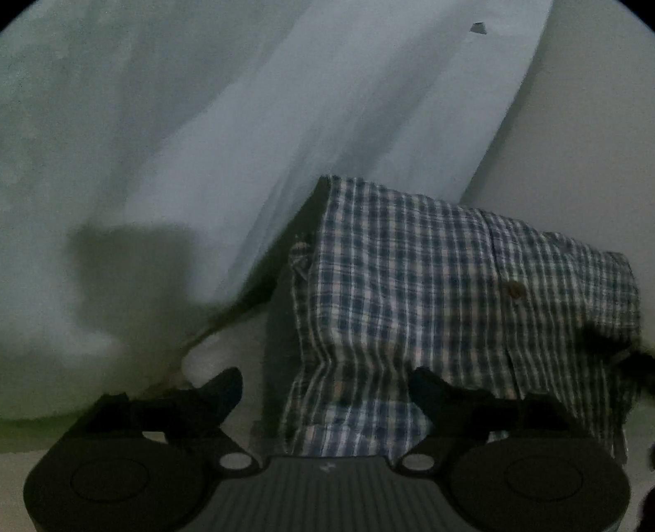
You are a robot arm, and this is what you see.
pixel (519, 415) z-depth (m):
0.07
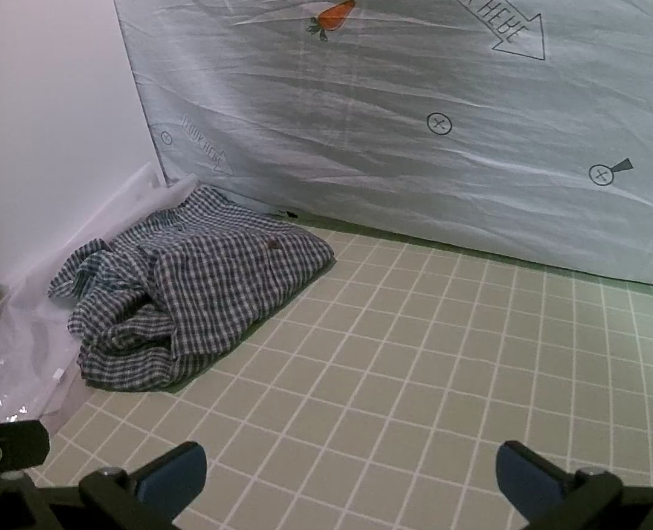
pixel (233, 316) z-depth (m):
0.46
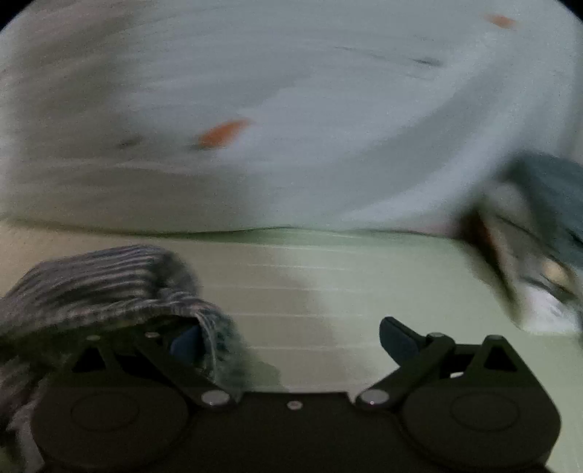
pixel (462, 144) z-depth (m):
0.38
